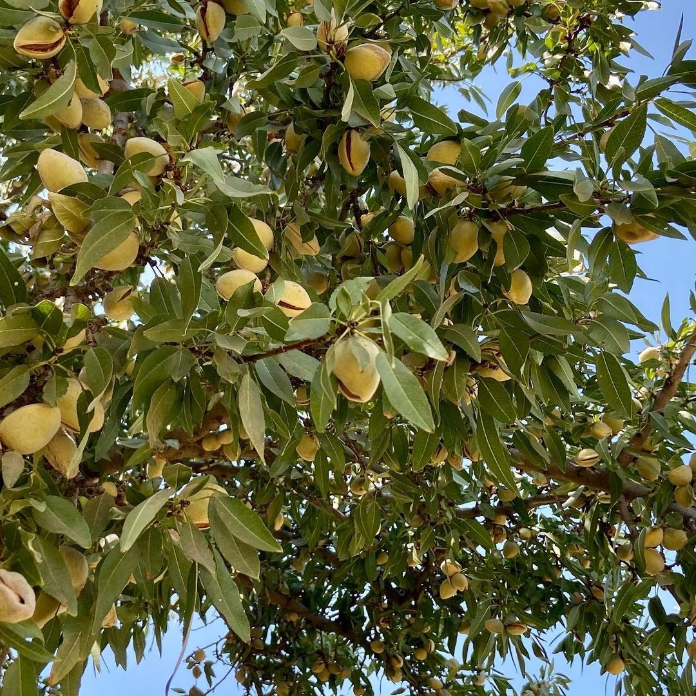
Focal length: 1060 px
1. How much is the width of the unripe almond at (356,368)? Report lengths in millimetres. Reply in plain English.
Probably around 23 mm.
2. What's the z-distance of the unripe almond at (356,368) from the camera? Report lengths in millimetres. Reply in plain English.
Roughly 581 mm.
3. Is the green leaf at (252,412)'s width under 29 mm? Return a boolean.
true
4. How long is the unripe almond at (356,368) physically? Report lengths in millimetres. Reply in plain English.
Around 37 mm, longest side.
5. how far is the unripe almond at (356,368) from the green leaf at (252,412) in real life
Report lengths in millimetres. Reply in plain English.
roughly 112 mm
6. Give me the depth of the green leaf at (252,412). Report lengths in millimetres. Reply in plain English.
Maybe 667 mm.
